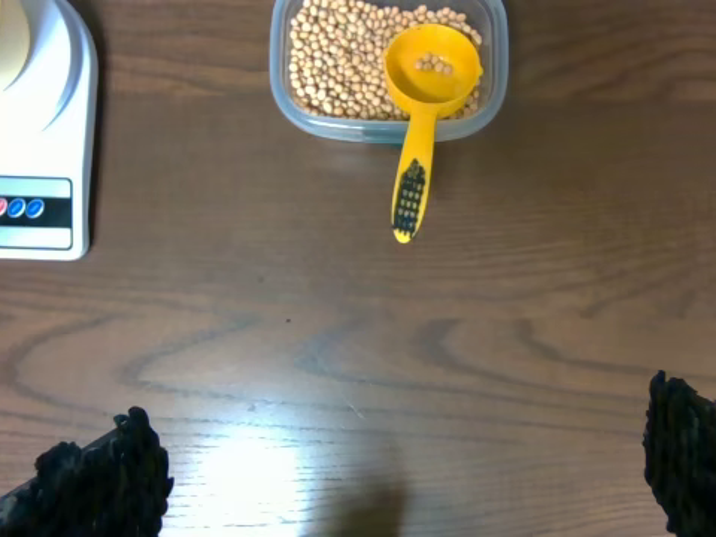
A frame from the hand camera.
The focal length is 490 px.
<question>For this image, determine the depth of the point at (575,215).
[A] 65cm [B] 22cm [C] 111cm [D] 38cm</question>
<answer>[D]</answer>
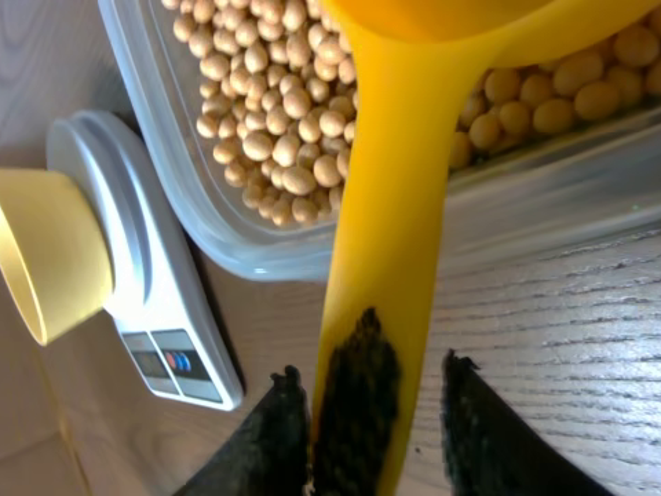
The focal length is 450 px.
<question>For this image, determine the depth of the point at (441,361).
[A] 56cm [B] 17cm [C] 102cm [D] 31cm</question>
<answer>[B]</answer>
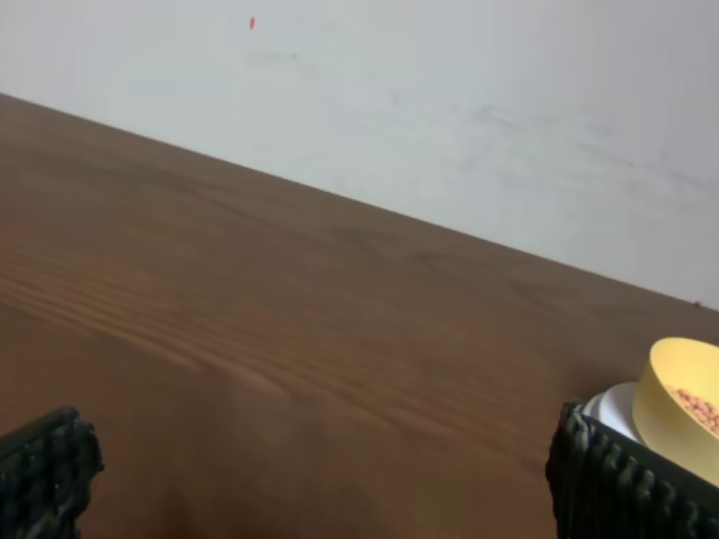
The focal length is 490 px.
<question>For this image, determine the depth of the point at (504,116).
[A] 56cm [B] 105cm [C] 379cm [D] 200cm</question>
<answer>[A]</answer>
